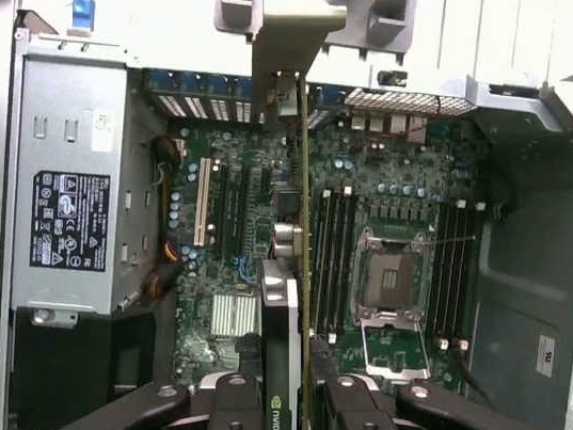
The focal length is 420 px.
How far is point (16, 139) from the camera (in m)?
0.270
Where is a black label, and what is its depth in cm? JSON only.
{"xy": [69, 221], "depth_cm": 27.6}
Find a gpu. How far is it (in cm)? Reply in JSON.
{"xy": [281, 365], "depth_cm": 12.8}
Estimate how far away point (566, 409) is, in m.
0.295
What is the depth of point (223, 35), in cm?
43.5
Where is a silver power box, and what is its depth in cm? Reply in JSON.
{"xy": [69, 173], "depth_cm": 27.5}
